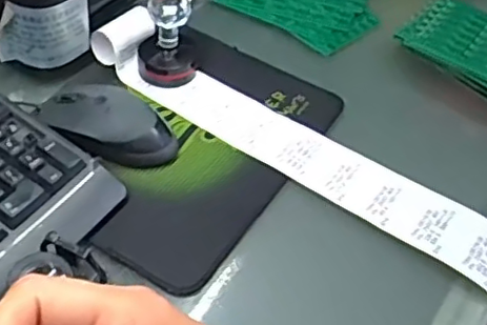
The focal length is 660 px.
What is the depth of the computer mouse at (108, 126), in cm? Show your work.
Edges: (59, 90), (172, 161)
Actual size ≈ 10.6 cm
Apparent size = sqrt((172 - 59)^2 + (161 - 90)^2) = 133 px
Depth = focal length * actual size / apparent size = 660 * 10.6 / 133 = 52.6 cm
